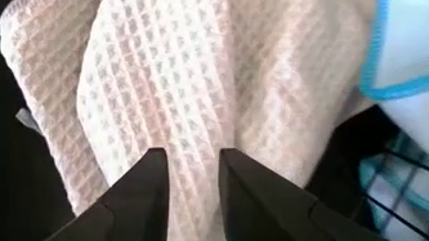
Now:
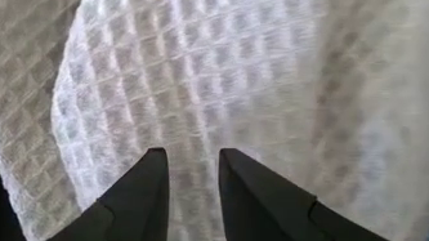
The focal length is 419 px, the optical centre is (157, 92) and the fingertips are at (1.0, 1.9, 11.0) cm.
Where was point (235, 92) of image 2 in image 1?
[182, 83]
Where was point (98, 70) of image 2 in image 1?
[101, 76]
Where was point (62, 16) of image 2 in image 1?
[80, 47]
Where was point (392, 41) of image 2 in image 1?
[280, 45]
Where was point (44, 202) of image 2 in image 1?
[76, 164]
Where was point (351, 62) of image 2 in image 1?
[258, 60]
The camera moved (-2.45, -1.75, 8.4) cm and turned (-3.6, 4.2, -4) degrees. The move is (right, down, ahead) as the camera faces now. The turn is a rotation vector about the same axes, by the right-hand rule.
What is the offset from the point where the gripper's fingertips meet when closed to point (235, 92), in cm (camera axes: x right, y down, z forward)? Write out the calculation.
Match in image 1: (182, 83)
Lens distortion: small
With the camera's turn undone = (182, 83) rotated by (3.6, -4.2, 4) degrees = (153, 57)
Parallax in x = 153 - 235 = -82 px
Pixels from centre = 153 - 157 = -4 px
Depth = (focal length * move right - pixels from centre * move ahead) / parallax = (419 * (-2.45) - (-4) * 8.4) / (-82) = (-1026.55 - (-33.6)) / (-82) = -992.95 / (-82) = 12.1 cm
Right of the camera = (x - centre x) * depth / focal length = (235 - 157) * 12.1 / 419 = 2.3 cm
Down from the camera = (y - centre y) * depth / focal length = (92 - 92) * 12.1 / 419 = 0.0 cm
From the fingertips = (right, down, depth) - fingertips = (2.3, 0.0, 12.1) - (1.0, 1.9, 11.0) = (1.3, -1.9, 1.1) cm
Would closing now pinch that exact spot? no
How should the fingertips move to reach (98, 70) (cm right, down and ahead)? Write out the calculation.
Match in image 1: (101, 76)
Lens distortion: small
With the camera's turn undone = (101, 76) rotated by (3.6, -4.2, 4) degrees = (71, 44)
Parallax in x = 71 - 98 = -27 px
Pixels from centre = 71 - 157 = -86 px
Depth = (focal length * move right - pixels from centre * move ahead) / parallax = (419 * (-2.45) - (-86) * 8.4) / (-27) = (-1026.55 - (-722.4)) / (-27) = -304.15 / (-27) = 11.3 cm
Right of the camera = (x - centre x) * depth / focal length = (98 - 157) * 11.3 / 419 = -1.6 cm
Down from the camera = (y - centre y) * depth / focal length = (70 - 92) * 11.3 / 419 = -0.6 cm
From the fingertips = (right, down, depth) - fingertips = (-1.6, -0.6, 11.3) - (1.0, 1.9, 11.0) = (-2.6, -2.5, 0.3) cm
Would closing now pinch that exact spot? no
